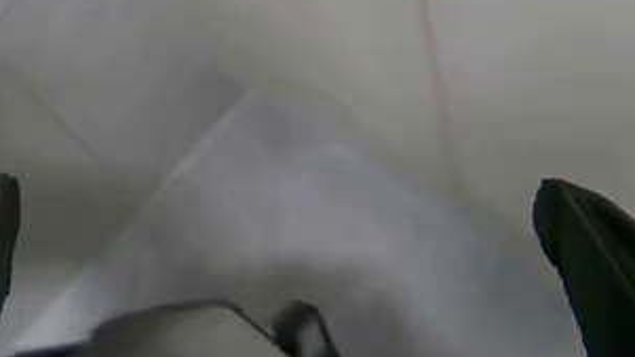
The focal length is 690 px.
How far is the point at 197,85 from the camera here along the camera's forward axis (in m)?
0.96

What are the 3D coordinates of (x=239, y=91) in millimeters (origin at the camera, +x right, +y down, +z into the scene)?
(-121, -132, 1066)

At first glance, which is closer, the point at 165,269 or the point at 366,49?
the point at 366,49

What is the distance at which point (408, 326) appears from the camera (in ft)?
2.83

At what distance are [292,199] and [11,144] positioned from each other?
0.39 m

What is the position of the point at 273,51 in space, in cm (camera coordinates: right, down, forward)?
(-4.5, -12.5, 69.7)

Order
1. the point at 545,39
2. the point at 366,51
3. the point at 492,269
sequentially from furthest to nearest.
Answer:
the point at 492,269, the point at 366,51, the point at 545,39

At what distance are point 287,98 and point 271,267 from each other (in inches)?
10.95

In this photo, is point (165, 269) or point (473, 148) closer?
point (473, 148)

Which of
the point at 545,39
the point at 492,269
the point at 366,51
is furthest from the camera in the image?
the point at 492,269

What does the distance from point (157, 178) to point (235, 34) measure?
1.103ft

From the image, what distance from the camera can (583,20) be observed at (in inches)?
13.85

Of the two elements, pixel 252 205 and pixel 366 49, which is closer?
pixel 366 49

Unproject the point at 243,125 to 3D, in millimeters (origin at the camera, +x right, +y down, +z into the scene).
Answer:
(-116, -81, 1073)

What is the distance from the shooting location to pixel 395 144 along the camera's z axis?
26.15 inches

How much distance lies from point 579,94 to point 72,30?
577 mm

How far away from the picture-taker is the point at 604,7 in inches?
13.21

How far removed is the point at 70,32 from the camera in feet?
2.54

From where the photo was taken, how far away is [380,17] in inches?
19.36

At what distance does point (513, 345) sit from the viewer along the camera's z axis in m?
0.80

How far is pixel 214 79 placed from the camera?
0.99 metres

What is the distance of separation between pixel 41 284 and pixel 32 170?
0.22 meters

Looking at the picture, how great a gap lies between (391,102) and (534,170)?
5.38 inches
